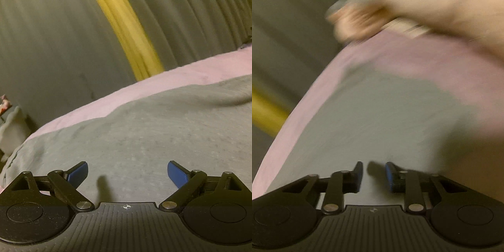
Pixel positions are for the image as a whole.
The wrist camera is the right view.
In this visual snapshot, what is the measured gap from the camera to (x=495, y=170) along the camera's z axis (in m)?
0.099

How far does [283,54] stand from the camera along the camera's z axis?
92.3cm

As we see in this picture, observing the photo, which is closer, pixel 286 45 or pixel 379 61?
pixel 379 61

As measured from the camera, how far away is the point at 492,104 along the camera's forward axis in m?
0.129

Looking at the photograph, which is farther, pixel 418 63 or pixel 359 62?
pixel 359 62

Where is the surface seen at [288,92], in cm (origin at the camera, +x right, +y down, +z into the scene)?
(-79.1, -31.1, 110.0)

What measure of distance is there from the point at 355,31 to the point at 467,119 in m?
0.439

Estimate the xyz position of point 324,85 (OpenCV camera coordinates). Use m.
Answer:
(-0.171, -0.132, 0.431)

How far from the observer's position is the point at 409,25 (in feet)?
1.028

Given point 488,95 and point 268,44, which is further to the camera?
point 268,44

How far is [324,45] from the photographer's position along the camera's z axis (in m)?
1.105

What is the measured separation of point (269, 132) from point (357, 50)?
1.222 meters

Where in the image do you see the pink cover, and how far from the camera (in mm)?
(440, 58), 205 mm

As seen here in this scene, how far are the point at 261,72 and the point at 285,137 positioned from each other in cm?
94.4

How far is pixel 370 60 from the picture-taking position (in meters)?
0.321

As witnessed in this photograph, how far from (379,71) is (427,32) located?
154mm

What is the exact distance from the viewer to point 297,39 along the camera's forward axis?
3.079 ft

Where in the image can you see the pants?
[381,120]

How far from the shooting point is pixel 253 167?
1.080 metres
